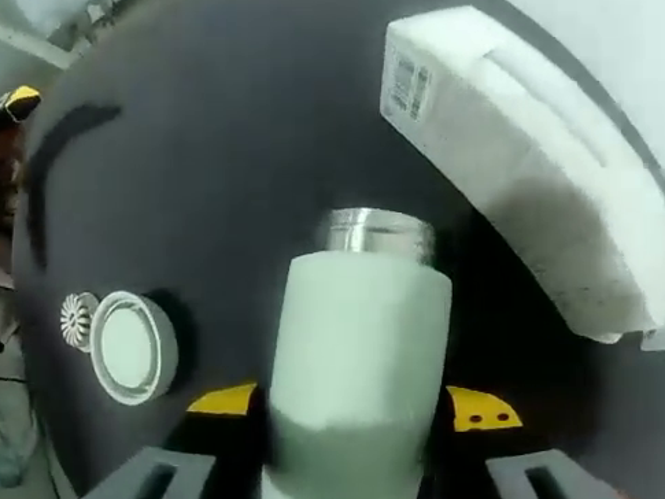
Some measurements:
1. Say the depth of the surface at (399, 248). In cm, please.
9.0 centimeters
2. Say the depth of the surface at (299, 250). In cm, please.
14.5 centimeters
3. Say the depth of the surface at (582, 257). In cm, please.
8.9 centimeters
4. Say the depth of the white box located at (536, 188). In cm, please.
9.4 centimeters
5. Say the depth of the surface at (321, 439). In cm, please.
6.8 centimeters
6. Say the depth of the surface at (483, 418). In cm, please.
7.2 centimeters
